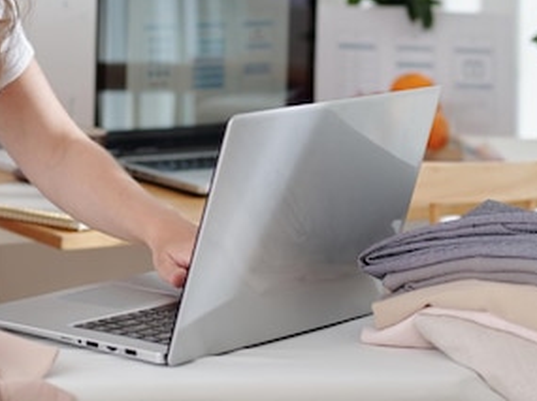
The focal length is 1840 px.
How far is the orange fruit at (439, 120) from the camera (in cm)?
323.2
